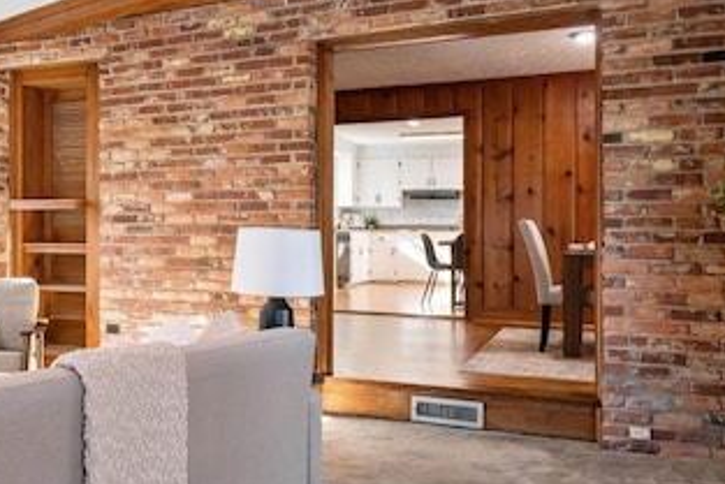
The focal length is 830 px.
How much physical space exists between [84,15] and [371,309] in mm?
5161

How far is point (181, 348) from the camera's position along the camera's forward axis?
2.45m

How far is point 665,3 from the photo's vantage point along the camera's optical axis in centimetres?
438

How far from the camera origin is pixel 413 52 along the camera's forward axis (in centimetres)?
676

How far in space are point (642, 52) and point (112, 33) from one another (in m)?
3.33

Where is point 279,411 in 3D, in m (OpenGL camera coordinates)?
(-0.30, -0.59, -2.89)

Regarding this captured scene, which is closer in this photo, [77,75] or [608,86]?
[608,86]

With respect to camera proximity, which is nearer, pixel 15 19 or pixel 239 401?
pixel 239 401

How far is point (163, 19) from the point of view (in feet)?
17.7

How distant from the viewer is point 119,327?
5569mm

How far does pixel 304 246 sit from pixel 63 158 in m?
3.34

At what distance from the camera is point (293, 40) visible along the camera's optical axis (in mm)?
5074

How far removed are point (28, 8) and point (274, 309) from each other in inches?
131

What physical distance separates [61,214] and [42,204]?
34cm

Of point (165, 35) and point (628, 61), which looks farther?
point (165, 35)

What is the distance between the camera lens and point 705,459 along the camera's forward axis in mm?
4300

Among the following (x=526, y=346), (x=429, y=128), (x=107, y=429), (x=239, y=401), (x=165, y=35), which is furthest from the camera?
(x=429, y=128)

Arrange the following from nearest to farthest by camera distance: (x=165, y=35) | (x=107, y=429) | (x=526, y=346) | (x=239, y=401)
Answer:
(x=107, y=429), (x=239, y=401), (x=165, y=35), (x=526, y=346)

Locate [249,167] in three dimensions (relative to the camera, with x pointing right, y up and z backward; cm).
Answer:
(-73, 47, -517)

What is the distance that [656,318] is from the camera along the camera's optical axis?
173 inches

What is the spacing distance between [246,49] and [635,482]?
3247 mm

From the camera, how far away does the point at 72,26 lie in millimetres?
5533

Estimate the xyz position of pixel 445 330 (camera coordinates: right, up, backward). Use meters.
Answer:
(0.72, -0.80, -7.70)
